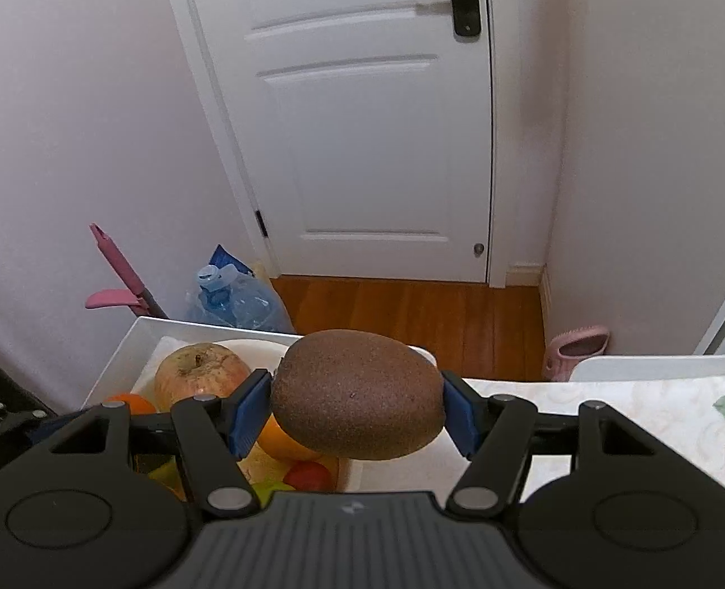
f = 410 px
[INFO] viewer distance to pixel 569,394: 282 mm.
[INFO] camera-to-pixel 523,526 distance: 50 mm.
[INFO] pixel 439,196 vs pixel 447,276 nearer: Pixel 439,196.
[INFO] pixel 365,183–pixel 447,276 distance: 436 mm.
